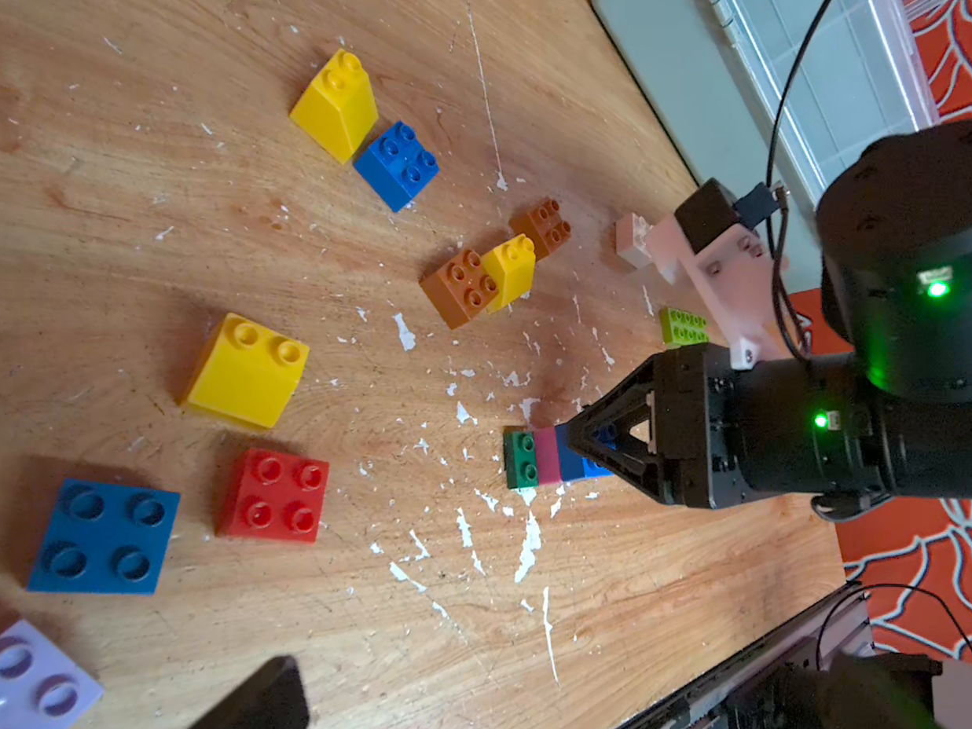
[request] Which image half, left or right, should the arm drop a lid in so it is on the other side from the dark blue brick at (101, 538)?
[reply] right
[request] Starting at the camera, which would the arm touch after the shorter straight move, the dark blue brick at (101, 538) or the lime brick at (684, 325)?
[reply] the dark blue brick
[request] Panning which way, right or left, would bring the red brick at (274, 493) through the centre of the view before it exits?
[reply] left
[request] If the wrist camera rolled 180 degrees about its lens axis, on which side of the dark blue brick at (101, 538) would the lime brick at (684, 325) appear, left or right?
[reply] left
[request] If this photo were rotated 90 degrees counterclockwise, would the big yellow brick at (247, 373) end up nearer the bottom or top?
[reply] bottom
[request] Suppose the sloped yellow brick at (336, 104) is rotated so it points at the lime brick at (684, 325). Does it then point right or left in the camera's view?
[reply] right
